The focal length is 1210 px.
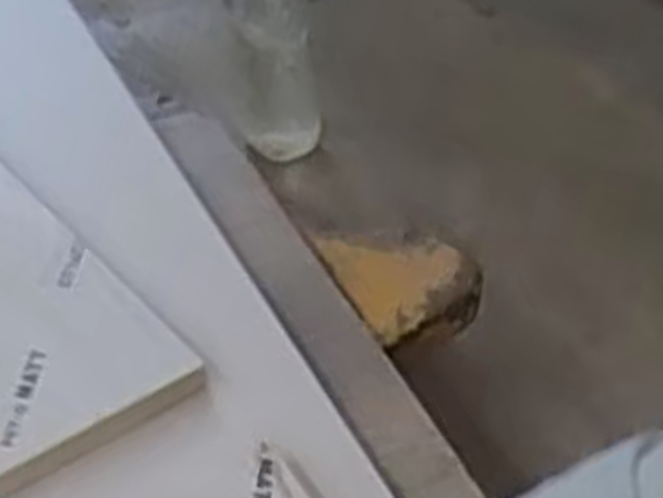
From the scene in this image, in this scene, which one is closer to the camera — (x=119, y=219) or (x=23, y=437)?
(x=23, y=437)

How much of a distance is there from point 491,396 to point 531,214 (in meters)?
0.234

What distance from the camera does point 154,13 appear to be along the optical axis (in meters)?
1.374

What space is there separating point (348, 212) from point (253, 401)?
1.476 feet

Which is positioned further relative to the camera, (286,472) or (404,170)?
(404,170)

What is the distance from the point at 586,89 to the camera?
124.9 cm

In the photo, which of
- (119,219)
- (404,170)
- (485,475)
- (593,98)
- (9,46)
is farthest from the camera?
(593,98)

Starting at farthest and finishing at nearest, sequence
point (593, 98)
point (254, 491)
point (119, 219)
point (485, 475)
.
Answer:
point (593, 98), point (485, 475), point (119, 219), point (254, 491)

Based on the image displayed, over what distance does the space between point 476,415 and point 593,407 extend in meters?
0.088

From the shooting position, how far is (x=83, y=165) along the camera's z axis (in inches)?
33.86

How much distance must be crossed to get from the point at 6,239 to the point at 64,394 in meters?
0.142

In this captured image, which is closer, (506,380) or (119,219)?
(119,219)

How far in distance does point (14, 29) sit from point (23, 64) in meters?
0.077

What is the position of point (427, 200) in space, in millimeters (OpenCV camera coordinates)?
(87, -44, 1124)

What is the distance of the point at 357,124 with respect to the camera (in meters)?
1.131

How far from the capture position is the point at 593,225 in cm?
109.3

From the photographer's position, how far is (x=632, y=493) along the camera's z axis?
0.373m

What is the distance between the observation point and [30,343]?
0.729 metres

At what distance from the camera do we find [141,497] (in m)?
0.639

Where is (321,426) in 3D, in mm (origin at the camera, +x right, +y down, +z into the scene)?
(-6, 103, 700)

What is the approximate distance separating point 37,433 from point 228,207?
0.798 feet

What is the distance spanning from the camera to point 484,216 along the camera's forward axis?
1.115 meters

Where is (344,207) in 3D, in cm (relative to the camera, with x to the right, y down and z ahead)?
(1.2, -3.9, 113.8)
